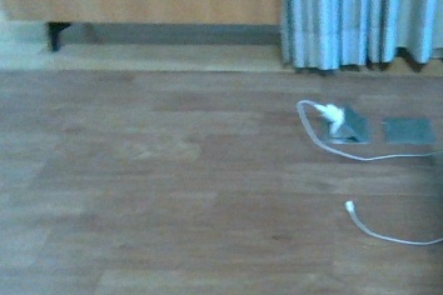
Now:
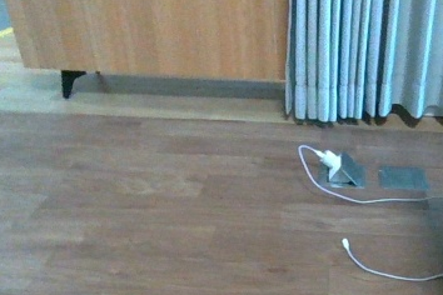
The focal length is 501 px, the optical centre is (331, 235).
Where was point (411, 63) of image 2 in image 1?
[415, 3]
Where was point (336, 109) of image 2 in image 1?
[336, 56]
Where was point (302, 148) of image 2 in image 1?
[302, 103]
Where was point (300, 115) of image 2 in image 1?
[299, 63]
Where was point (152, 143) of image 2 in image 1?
[147, 100]
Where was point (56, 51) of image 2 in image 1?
[40, 2]
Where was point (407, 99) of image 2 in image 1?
[412, 42]
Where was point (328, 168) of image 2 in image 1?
[330, 122]
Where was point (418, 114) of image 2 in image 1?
[424, 58]
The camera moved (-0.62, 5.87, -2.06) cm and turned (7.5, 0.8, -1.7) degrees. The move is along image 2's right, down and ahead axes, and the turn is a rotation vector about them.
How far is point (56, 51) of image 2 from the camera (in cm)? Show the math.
Match in image 1: (40, 2)
Lens distortion: small
Corrected for the turn = (40, 2) rotated by (-7.5, -0.8, 1.7) degrees = (52, 68)
Parallax in y = 68 - 51 = 17 px
Pixels from centre = 68 - 235 = -167 px
Depth = (focal length · move down - pixels from centre · move ahead) / parallax = (501 · 5.87 - (-167) · (-2.06)) / 17 = (2940.87 - 344.02) / 17 = 2596.85 / 17 = 152.8 cm
